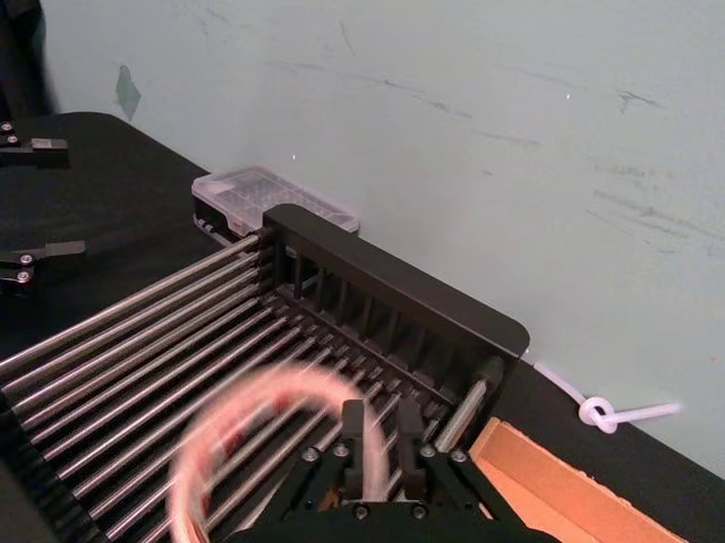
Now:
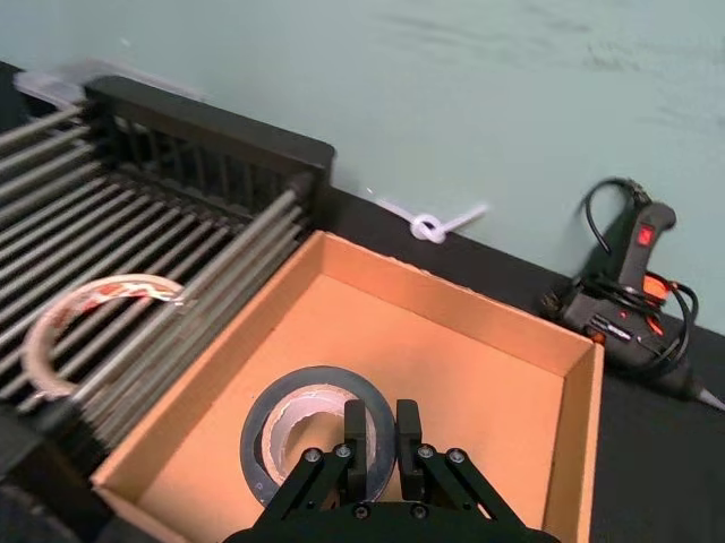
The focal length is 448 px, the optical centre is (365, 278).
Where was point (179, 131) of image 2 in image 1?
[356, 279]
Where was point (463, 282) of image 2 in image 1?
[648, 498]
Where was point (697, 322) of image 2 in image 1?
out of view
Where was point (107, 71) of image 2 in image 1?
[271, 182]
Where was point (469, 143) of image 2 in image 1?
[673, 338]
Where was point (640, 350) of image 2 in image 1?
out of view
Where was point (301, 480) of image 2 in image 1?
on the gripper
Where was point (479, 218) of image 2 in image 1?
[664, 416]
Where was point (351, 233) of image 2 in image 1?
[509, 404]
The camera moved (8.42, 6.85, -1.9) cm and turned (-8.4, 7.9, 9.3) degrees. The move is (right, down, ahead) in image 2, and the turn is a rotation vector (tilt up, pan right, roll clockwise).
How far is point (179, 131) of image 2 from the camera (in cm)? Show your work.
In image 1: (356, 279)
Lens distortion: small
With the camera's turn undone = (356, 279) rotated by (8.4, -7.9, -9.3) degrees = (288, 219)
Shift in x = 288 - 179 = 109 px
Pixels from centre = 288 - 365 = -77 px
Depth = (focal length * move right - pixels from centre * move ahead) / shift = (448 * 8.42 - (-77) * (-1.9)) / 109 = (3772.16 - 146.3) / 109 = 3625.86 / 109 = 33.3 cm
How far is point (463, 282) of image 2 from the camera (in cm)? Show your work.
In image 1: (648, 498)
Lens distortion: small
With the camera's turn undone = (648, 498) rotated by (8.4, -7.9, -9.3) degrees = (579, 372)
Shift in x = 579 - 463 = 116 px
Pixels from centre = 579 - 365 = 214 px
Depth = (focal length * move right - pixels from centre * move ahead) / shift = (448 * 8.42 - 214 * (-1.9)) / 116 = (3772.16 - (-406.6)) / 116 = 4178.76 / 116 = 36.0 cm
